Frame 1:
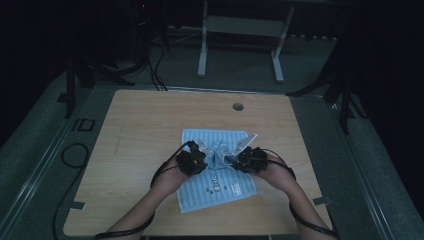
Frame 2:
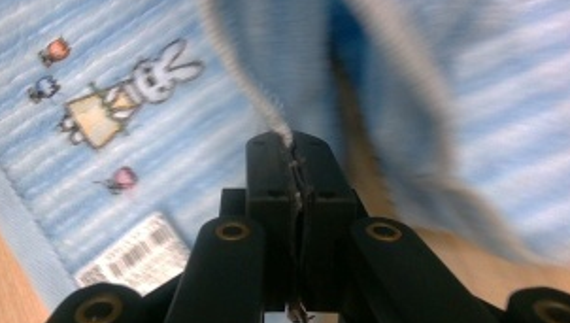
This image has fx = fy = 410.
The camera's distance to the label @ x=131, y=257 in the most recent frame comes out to 15.5 cm.
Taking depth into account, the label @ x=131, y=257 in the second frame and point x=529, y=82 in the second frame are 18.8 cm apart.
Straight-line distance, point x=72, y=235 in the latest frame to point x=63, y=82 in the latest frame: 6.3 cm.
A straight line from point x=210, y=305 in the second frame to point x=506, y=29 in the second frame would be 19.3 cm long.
